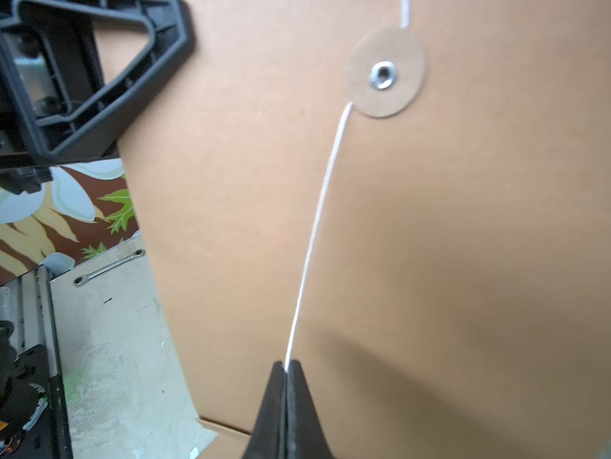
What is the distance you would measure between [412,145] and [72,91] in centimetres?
13.4

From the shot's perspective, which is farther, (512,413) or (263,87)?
(512,413)

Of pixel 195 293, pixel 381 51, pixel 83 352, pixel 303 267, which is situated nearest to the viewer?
pixel 381 51

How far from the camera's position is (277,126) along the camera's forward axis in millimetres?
97

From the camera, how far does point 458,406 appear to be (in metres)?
0.126

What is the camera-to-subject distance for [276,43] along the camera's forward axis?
86 millimetres

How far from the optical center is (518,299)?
0.103 meters

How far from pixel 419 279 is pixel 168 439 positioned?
40.1 cm

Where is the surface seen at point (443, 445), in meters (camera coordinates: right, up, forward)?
(0.070, -0.103, 0.138)

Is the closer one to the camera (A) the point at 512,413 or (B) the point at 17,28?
(B) the point at 17,28

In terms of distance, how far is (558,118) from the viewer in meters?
0.079

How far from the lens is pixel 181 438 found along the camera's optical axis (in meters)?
0.332

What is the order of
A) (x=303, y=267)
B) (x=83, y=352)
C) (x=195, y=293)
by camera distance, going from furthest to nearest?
(x=83, y=352), (x=195, y=293), (x=303, y=267)

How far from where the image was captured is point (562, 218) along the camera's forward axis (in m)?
0.088

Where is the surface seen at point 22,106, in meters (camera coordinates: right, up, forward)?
(-0.113, 0.046, 0.093)

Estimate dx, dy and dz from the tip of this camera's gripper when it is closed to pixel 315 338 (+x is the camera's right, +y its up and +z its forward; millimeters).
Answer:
(12, -3, 42)

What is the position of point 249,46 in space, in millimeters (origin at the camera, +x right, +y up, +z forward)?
(-20, 60, 89)

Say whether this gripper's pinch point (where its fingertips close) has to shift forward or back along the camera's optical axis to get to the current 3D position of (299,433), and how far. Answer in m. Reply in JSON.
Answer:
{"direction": "back", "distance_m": 0.032}

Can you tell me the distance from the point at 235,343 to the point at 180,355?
2.10 inches

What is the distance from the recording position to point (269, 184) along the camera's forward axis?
10.8 cm

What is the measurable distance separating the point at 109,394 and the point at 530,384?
494 mm

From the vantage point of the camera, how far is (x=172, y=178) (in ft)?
0.385

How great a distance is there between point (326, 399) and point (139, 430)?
347 millimetres

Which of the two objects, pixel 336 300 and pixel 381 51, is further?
pixel 336 300

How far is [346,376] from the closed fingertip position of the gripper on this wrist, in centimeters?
5.7

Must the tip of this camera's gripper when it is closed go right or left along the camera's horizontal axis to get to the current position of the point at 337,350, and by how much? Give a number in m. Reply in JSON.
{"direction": "right", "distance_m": 0.024}

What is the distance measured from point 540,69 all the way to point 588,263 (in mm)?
61
